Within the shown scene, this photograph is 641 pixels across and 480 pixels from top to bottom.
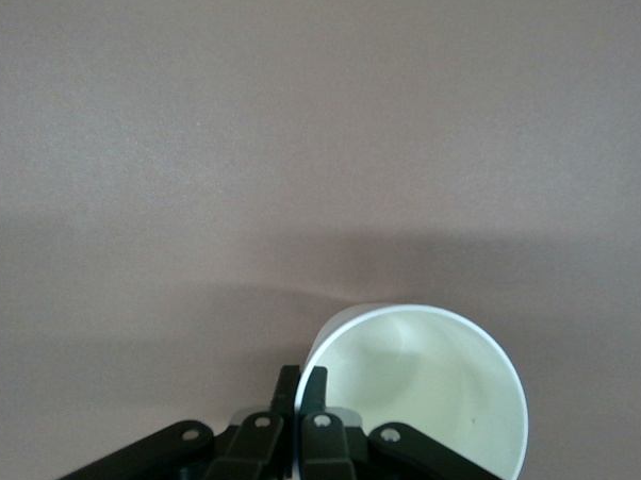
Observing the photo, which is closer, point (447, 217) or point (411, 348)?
point (411, 348)

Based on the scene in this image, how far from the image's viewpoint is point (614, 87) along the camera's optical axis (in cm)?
22.9

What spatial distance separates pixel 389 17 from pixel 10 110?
0.656 ft

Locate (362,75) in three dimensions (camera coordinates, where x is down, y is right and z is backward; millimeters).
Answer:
(-87, 22, -220)

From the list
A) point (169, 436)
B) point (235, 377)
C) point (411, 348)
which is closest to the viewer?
point (169, 436)

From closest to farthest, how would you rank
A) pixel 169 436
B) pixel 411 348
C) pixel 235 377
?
pixel 169 436 < pixel 411 348 < pixel 235 377

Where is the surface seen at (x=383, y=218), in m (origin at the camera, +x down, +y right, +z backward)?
(-0.012, 0.035, -0.226)

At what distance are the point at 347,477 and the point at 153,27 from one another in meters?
0.22

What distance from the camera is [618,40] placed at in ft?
0.74

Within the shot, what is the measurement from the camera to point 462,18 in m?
0.22

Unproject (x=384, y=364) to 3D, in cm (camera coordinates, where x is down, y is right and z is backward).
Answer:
(6.4, 3.3, -21.1)

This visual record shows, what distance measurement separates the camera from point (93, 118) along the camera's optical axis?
0.21 m

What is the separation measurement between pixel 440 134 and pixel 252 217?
11.1 cm

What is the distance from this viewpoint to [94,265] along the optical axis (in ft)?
0.72

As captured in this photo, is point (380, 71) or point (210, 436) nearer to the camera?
point (210, 436)

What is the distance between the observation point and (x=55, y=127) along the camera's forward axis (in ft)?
0.70

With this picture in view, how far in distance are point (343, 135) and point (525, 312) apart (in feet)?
0.48

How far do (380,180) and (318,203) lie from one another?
3.6 centimetres

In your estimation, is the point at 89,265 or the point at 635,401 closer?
the point at 89,265

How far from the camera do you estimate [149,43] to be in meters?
0.21

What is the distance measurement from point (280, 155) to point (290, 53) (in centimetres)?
5.3

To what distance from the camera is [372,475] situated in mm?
107

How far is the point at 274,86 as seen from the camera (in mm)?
218
